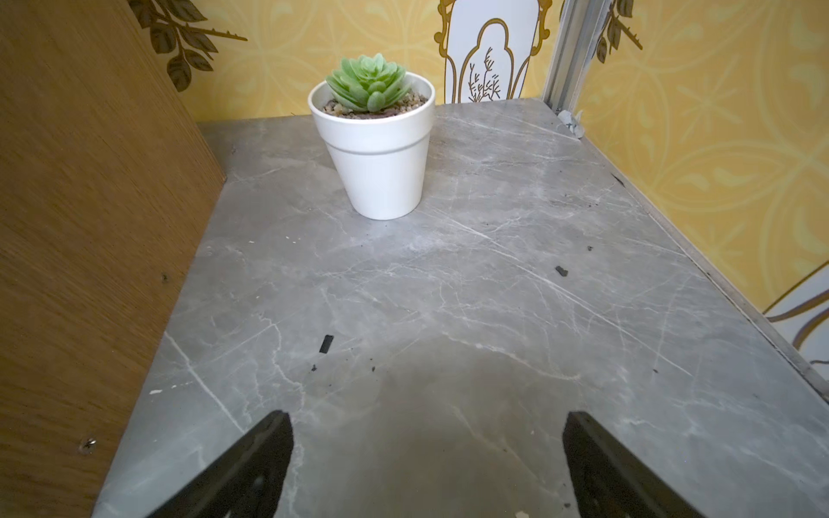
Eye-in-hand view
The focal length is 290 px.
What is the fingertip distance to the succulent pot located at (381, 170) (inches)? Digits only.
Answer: 6.7
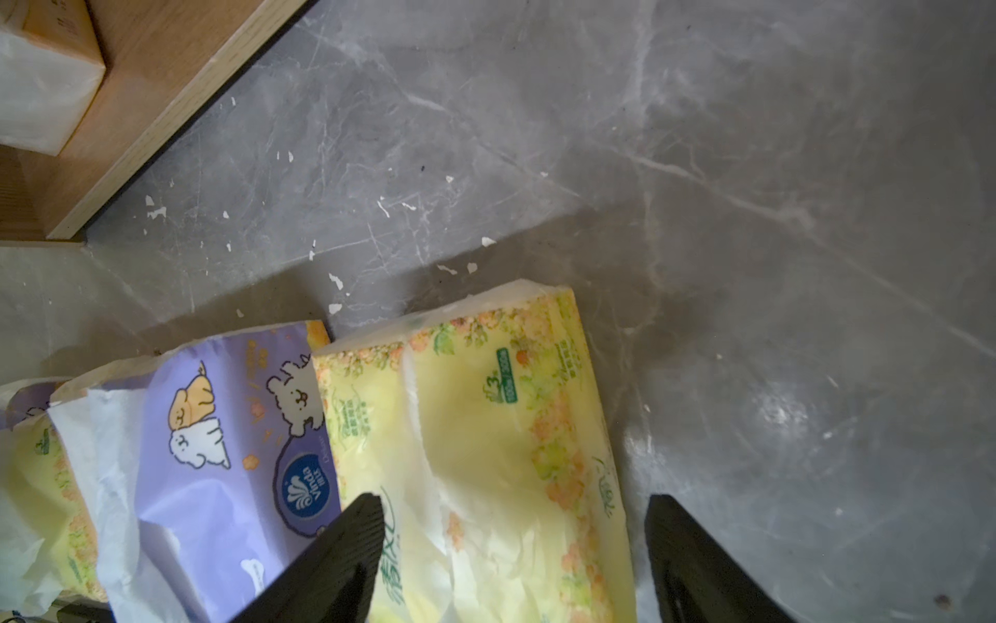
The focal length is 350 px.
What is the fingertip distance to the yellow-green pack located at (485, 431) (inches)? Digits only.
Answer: 0.8
